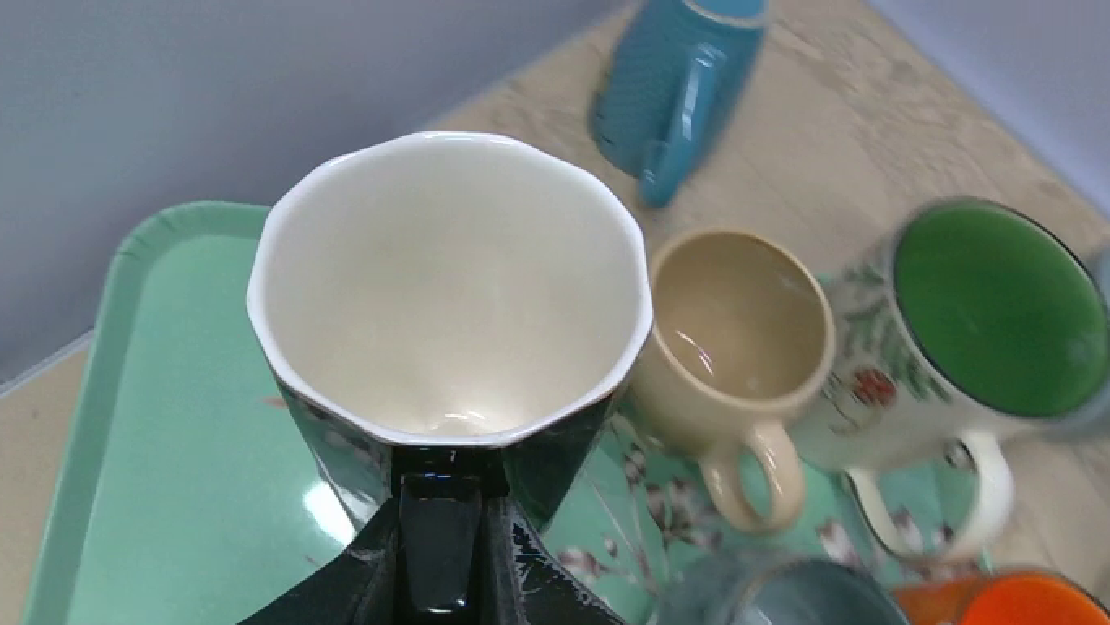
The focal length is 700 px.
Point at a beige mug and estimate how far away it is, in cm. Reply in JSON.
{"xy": [734, 361], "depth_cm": 34.8}
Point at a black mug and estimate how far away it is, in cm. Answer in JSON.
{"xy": [447, 301], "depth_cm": 17.2}
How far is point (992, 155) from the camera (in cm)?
46.8
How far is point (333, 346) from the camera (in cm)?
15.6
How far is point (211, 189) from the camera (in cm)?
36.0
